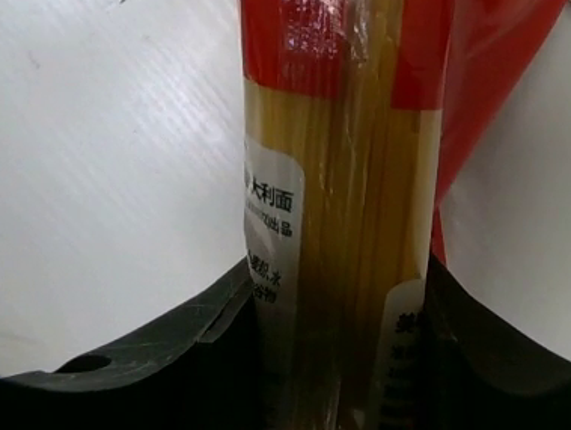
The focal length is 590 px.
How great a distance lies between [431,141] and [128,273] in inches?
5.05

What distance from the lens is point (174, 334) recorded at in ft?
0.298

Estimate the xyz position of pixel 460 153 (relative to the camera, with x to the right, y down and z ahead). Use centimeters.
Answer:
(3.6, -1.3, 11.9)

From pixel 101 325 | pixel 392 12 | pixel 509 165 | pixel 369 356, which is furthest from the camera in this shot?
pixel 101 325

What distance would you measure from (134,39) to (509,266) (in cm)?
12.3

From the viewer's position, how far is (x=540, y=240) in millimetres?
164

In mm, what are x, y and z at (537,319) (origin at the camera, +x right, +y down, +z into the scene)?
(77, 32, 175)

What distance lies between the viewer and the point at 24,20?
0.162 m

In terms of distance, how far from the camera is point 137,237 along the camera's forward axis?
185mm

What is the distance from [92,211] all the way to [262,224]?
0.100m

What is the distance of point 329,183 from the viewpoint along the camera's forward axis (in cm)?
8.9

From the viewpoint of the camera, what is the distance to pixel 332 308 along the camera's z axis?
0.097m

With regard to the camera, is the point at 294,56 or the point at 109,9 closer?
the point at 294,56

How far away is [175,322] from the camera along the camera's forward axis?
0.317 feet

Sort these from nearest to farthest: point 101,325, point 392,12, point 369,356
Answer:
point 392,12 → point 369,356 → point 101,325

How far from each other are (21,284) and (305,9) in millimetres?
153

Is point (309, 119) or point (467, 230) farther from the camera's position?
point (467, 230)

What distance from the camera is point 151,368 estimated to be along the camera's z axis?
0.237 feet

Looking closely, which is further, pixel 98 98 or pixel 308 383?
pixel 98 98

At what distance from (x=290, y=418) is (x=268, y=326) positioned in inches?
0.70

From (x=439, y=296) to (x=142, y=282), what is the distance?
0.113 metres

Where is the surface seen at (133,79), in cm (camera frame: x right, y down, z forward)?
(-4.1, -3.7, 16.4)

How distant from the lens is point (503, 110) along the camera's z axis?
5.94 inches
